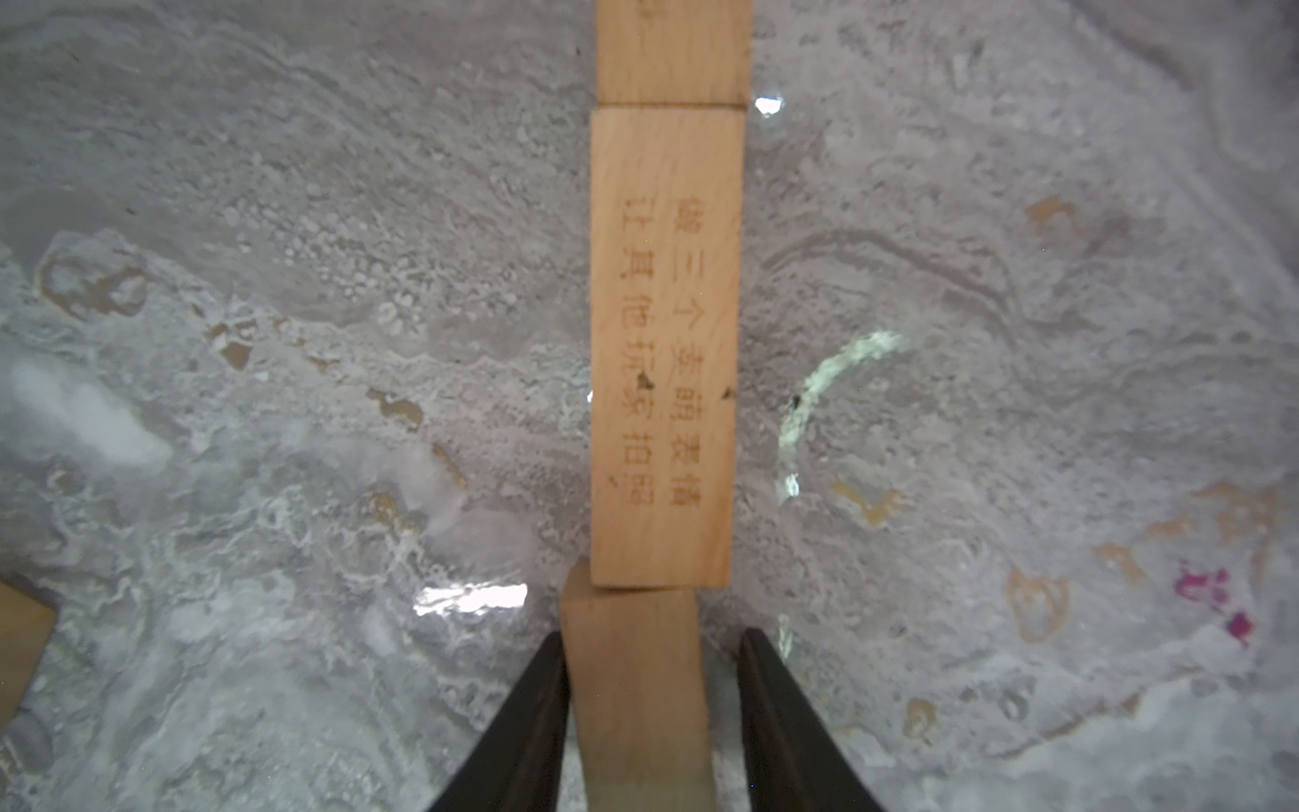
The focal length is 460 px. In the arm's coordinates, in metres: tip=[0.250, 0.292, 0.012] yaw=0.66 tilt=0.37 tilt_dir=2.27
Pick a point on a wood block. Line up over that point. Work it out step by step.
Wood block: at (633, 702)
Where the gripper would land: (652, 658)
Gap right in the image ≈ -0.003 m
Gap up in the image ≈ 0.001 m
Image right, in the arm's axes = (cos(yaw), sin(yaw)) = (cos(0.66), sin(0.66)) = (0.790, 0.613)
Image up, in the arm's axes = (-sin(yaw), cos(yaw)) = (-0.613, 0.790)
Move = gap right × image right + gap up × image up = -0.003 × (0.790, 0.613) + 0.001 × (-0.613, 0.790) = (-0.003, -0.001) m
Target = tip + move = (0.250, 0.292) + (-0.003, -0.001) = (0.247, 0.291) m
Length of the move = √((-0.003)² + (-0.001)²) = 0.003 m
Lined up to begin with (within 0.02 m)? 0.003 < 0.02, so yes
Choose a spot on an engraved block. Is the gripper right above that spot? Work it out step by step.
Engraved block: at (664, 352)
Where the gripper would land: (652, 658)
Gap right in the image ≈ 0.002 m
Gap up in the image ≈ 0.059 m
Image right, in the arm's axes = (cos(yaw), sin(yaw)) = (cos(0.66), sin(0.66)) = (0.790, 0.613)
Image up, in the arm's axes = (-sin(yaw), cos(yaw)) = (-0.613, 0.790)
Move = gap right × image right + gap up × image up = 0.002 × (0.790, 0.613) + 0.059 × (-0.613, 0.790) = (-0.035, 0.048) m
Target = tip + move = (0.250, 0.292) + (-0.035, 0.048) = (0.215, 0.340) m
Length of the move = √((-0.035)² + 0.048²) = 0.059 m
Lined up (within 0.02 m)? 0.059 ≥ 0.02, so no
